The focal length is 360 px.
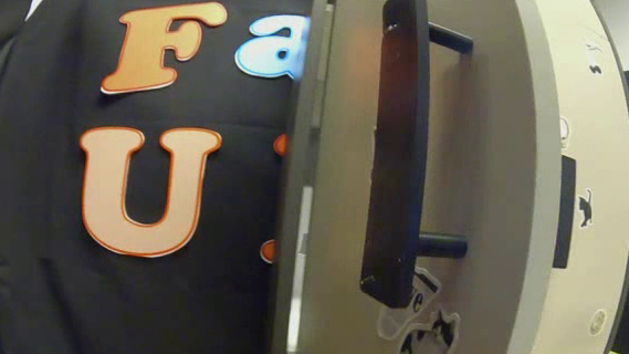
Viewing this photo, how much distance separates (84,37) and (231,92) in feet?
1.42

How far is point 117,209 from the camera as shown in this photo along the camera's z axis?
0.64 m

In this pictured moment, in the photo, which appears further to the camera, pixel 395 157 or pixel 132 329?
pixel 132 329

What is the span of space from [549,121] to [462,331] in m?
0.10

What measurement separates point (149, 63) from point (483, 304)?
808 millimetres

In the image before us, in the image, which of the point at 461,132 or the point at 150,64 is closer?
the point at 461,132

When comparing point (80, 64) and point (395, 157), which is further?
point (80, 64)

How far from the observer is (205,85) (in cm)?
72.0

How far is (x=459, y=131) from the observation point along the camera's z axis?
0.488 feet

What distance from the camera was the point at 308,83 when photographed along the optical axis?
0.36m

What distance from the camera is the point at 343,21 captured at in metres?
0.34

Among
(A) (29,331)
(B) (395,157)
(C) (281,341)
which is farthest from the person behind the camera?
(A) (29,331)

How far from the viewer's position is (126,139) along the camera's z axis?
663 mm

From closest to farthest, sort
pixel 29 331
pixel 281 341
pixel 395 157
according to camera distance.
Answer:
pixel 395 157
pixel 281 341
pixel 29 331

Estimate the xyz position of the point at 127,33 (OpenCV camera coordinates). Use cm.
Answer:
(-42.7, -41.4, 69.6)

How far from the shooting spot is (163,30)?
0.72 m

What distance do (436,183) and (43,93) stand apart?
85.8cm

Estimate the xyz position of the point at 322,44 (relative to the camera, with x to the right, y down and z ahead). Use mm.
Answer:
(9, -169, 370)

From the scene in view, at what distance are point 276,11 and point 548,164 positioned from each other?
848 mm

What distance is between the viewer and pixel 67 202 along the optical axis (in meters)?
0.63

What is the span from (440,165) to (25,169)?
32.36 inches

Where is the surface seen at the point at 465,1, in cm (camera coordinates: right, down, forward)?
(7.7, -11.0, 15.3)

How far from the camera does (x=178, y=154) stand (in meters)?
0.68
